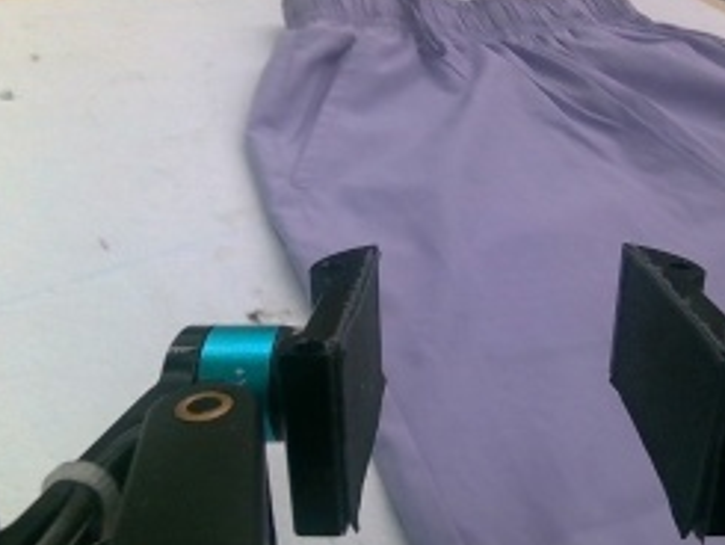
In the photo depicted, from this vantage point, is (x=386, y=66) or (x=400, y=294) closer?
(x=400, y=294)

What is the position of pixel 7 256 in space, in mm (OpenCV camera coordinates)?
(-107, -5, 210)

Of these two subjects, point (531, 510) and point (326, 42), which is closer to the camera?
point (531, 510)

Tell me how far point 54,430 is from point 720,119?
355 millimetres

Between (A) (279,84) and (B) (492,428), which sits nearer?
(B) (492,428)

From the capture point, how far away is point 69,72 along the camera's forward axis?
0.970 ft

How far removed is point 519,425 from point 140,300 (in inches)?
4.67

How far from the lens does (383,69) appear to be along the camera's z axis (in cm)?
33.7

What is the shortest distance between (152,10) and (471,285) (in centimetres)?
24.1

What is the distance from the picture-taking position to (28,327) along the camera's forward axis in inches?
7.51

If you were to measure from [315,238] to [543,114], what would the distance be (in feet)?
0.525

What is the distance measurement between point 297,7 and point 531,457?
0.929 ft

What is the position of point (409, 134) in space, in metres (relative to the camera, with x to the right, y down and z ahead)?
(0.022, -0.062, 0.292)

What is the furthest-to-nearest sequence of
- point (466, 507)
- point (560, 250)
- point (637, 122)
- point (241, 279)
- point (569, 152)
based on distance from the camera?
point (637, 122) > point (569, 152) > point (560, 250) > point (241, 279) > point (466, 507)

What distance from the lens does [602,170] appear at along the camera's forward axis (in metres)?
0.292

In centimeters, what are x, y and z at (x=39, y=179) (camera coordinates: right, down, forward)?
(-11.1, -3.2, 23.9)

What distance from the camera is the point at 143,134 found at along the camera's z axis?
0.877 feet

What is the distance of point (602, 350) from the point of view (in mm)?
206

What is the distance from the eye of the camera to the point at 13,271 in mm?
206

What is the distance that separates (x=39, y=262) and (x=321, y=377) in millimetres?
162

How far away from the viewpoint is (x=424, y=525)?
0.512 feet

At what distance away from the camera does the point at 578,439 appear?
7.03 inches

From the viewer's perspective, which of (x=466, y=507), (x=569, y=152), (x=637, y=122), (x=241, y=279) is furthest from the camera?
(x=637, y=122)
